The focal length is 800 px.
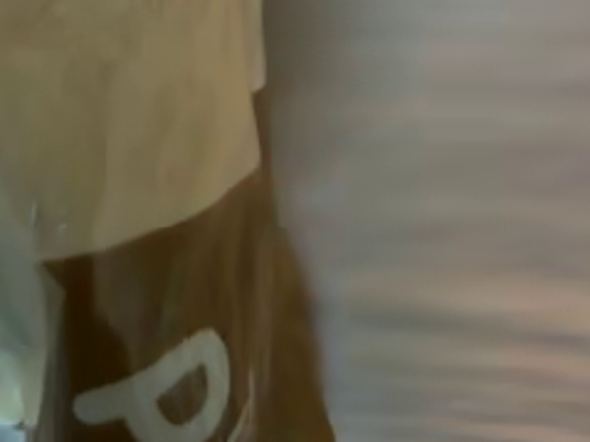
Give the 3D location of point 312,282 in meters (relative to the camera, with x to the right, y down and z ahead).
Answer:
(0.002, 0.010, 0.129)

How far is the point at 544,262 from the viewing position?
0.433ft

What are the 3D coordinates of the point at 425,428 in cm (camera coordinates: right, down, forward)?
(2.2, 3.5, 14.2)

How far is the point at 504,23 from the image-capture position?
4.58 inches

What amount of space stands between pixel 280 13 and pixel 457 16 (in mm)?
25

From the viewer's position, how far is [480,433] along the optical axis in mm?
144

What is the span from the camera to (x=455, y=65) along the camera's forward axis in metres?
0.118

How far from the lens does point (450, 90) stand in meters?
0.119

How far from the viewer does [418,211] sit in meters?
0.126

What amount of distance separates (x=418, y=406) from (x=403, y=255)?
0.029 metres

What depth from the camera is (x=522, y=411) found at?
143 mm

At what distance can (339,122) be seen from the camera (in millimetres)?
119

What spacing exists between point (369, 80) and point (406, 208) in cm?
2.1

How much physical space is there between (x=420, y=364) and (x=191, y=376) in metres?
0.077

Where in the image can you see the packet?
(90, 124)
